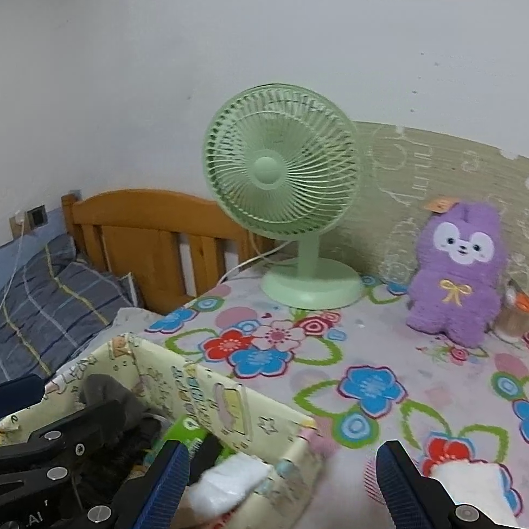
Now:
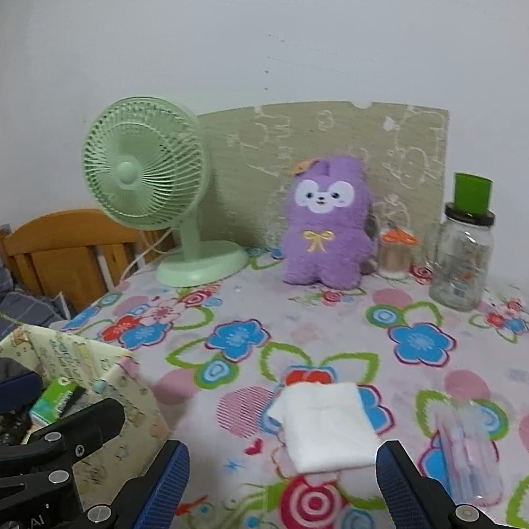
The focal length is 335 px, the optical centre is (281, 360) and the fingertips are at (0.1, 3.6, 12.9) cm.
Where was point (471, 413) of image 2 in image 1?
out of view
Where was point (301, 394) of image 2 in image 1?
[457, 474]
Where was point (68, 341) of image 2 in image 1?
[204, 377]
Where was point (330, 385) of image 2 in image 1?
[479, 466]
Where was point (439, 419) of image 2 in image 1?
out of view
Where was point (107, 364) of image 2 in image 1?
[270, 425]
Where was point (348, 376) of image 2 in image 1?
[484, 451]
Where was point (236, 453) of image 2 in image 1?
out of view
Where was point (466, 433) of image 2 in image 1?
out of view
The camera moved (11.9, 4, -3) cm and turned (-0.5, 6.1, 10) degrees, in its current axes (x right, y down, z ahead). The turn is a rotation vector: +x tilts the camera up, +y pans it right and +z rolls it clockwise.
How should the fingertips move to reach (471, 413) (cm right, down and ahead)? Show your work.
Same point in image 1: out of view, so can't triangulate
Depth ≈ 25.0 cm
Right of the camera ≈ 16.2 cm
Down from the camera ≈ 4.5 cm
Offset = (right, down, depth) − fingertips = (16.2, 4.5, 25.0) − (0.1, 3.6, 12.9) = (16.1, 0.9, 12.1) cm
Between the fingers? no
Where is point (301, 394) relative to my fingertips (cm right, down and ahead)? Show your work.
Same point in image 1: (457, 474)
Lens distortion: too large to triangulate
Depth ≈ 29.0 cm
Right of the camera = (x − centre x) × depth / focal length = (301 − 281) × 29.0 / 335 = 1.7 cm
Down from the camera = (y − centre y) × depth / focal length = (394 − 360) × 29.0 / 335 = 2.9 cm
Offset = (right, down, depth) − fingertips = (1.7, 2.9, 29.0) − (0.1, 3.6, 12.9) = (1.6, -0.7, 16.1) cm
Between the fingers? no
